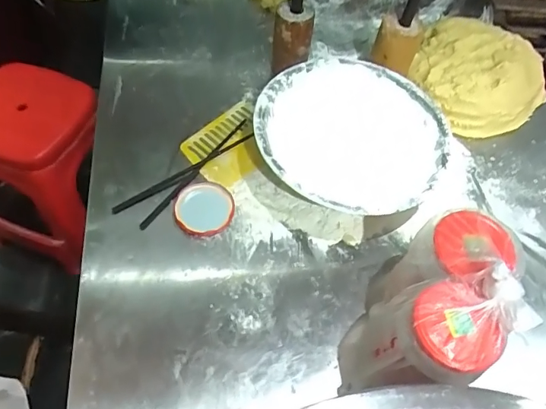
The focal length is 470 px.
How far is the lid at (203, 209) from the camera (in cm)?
66.8
